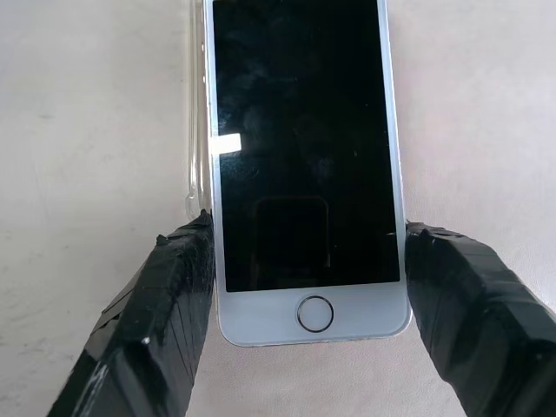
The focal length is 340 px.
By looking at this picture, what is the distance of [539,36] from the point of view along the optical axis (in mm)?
122

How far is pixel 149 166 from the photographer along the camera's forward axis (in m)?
0.109

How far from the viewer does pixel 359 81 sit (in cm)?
9.7

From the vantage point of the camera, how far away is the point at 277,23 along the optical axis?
0.321 feet

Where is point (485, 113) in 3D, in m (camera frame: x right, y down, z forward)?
(0.073, -0.033, 0.118)

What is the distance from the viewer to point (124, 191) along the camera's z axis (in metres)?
0.108

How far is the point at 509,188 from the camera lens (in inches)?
4.58

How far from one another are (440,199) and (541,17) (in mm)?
78

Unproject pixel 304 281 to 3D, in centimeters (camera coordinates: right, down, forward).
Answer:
(0.8, 2.0, 9.3)

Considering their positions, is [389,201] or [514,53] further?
[514,53]

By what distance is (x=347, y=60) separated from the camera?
3.84 inches

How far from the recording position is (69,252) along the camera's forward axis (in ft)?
0.347

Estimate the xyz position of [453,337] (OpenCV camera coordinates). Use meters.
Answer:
(0.037, 0.027, 0.070)

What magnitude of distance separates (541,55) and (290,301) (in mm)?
125

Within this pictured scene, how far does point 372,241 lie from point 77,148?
0.095 m

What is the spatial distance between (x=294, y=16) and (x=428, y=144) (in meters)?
0.060

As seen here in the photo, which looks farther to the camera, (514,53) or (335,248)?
(514,53)

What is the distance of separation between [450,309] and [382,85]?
6.2 cm

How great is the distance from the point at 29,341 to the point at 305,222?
0.090 meters

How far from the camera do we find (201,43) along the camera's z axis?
11.3 centimetres
